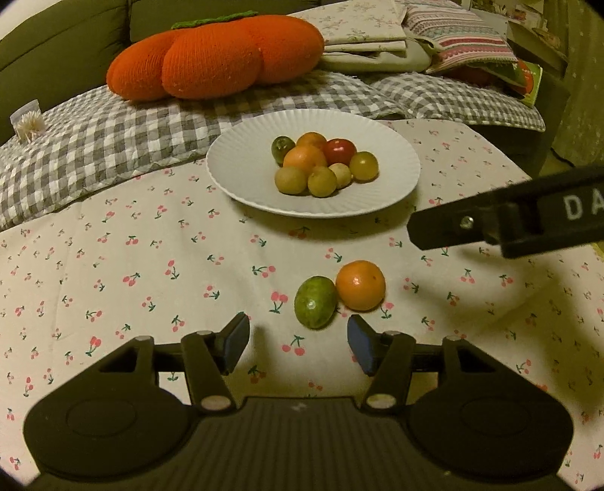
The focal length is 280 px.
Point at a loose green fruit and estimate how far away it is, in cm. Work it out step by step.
Position in the image: (315, 302)
Edges: (307, 327), (324, 276)
Size in pixels = √((324 - 307)² + (327 - 276)²) = 54 px
Physical size ≈ 3.5 cm
Depth = focal length × physical size / size in pixels = 280 × 3.5 / 54 = 18.1 cm
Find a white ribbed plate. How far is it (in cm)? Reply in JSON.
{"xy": [241, 166], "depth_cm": 27.0}
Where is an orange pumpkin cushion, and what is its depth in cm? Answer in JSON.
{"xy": [211, 56], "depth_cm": 26.2}
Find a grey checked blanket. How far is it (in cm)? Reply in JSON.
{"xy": [94, 143], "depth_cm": 27.5}
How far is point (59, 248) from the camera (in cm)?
23.0
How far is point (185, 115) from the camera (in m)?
0.312
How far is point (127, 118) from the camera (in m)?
0.296
